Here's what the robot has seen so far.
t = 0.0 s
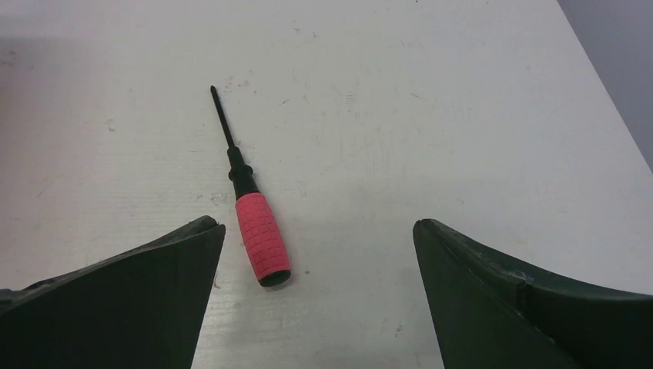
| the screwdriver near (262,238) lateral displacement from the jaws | 3.2cm to the left. |
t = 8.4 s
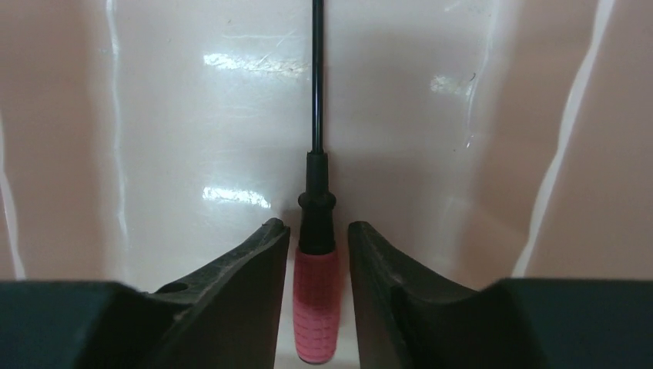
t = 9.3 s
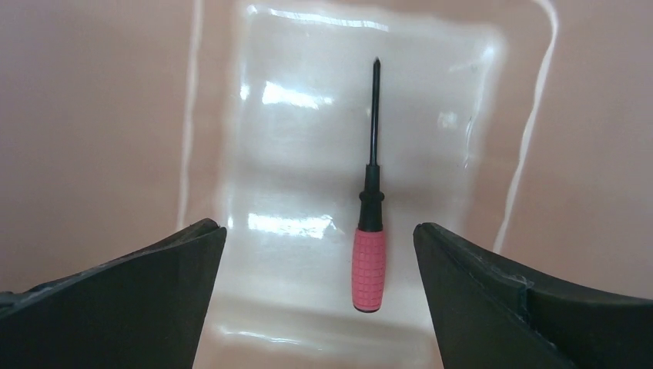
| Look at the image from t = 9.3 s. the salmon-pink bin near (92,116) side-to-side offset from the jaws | 15.2cm to the left. |
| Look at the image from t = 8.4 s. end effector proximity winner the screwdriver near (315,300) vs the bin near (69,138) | The screwdriver. |
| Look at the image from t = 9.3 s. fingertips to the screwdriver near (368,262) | 8.1cm. |
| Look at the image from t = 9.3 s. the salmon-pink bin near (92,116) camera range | 22.3cm. |
